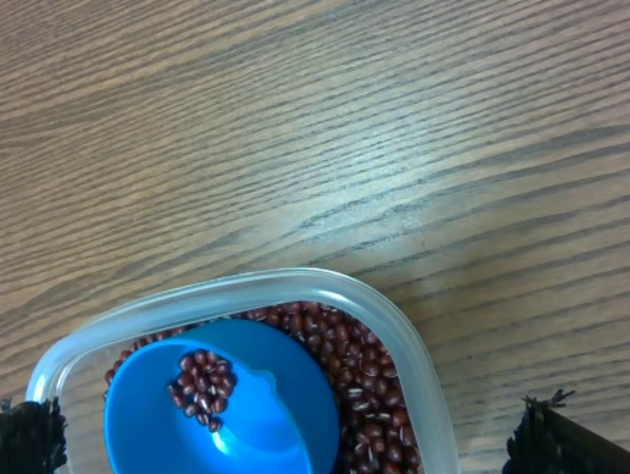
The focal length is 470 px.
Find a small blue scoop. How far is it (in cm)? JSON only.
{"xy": [246, 470], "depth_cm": 20.1}
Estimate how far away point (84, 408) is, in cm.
26.5
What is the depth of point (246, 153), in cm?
23.0
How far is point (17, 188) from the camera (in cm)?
26.6
